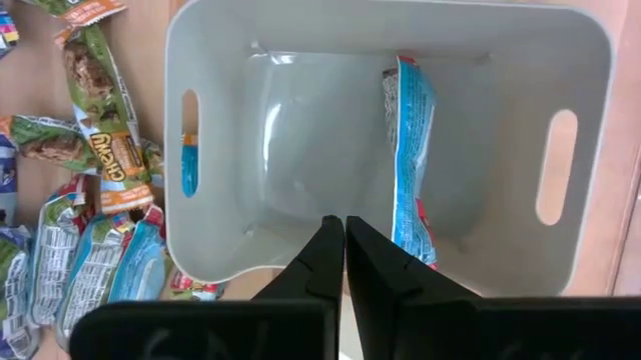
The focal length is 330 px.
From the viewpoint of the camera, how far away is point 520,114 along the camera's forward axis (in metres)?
0.192

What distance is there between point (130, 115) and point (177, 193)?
0.101 m

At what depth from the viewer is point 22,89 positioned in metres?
0.246

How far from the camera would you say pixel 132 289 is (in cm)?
24.5

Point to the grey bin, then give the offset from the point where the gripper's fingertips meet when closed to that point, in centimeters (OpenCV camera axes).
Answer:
(216, 60), offset (-6.8, -8.4, 7.3)

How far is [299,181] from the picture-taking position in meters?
0.230

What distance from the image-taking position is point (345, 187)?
228mm

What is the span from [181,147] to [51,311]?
201 millimetres

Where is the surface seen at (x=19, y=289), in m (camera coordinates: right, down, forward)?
(-0.229, 0.086, 0.247)

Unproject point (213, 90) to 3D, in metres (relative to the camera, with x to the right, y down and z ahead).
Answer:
(-0.061, -0.051, 0.189)

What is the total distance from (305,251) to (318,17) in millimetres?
131

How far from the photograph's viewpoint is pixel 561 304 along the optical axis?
0.036 meters

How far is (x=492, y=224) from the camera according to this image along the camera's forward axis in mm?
202

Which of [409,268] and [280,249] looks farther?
[280,249]

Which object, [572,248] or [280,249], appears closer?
[572,248]

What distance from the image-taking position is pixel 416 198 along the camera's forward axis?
0.181m

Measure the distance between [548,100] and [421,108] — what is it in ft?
0.210
